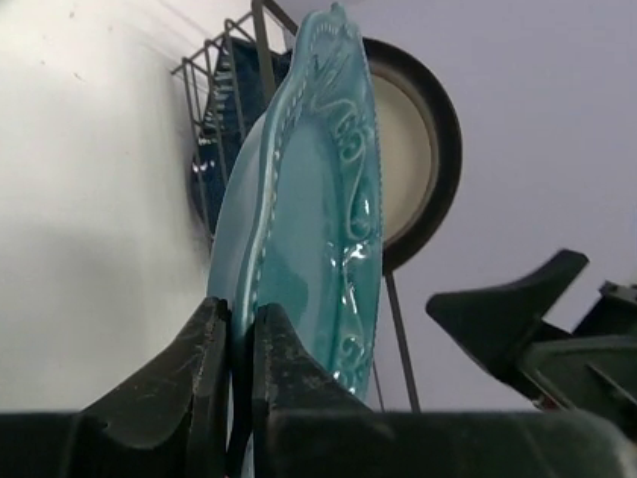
Input: distance from camera to the surface at (x=252, y=325)?
Output: around 0.130m
Input: From the surface at (x=190, y=211), how far is the surface at (x=166, y=152)?
Output: around 0.055m
Input: Please report the distance between the lens and the surface at (x=166, y=152).
Output: around 0.502m
Input: The surface at (x=542, y=131) is how far from the camera?
Output: around 0.800m
Input: Tell me which of the surface at (x=291, y=395) and the surface at (x=511, y=25) is more distant from the lens.
Output: the surface at (x=511, y=25)
Input: In terms of distance from the camera, does the surface at (x=190, y=211) exceed the surface at (x=117, y=205)? Reply YES or NO.
Output: YES
Input: How distant is the surface at (x=252, y=325) from the surface at (x=117, y=205)?
Output: around 0.323m
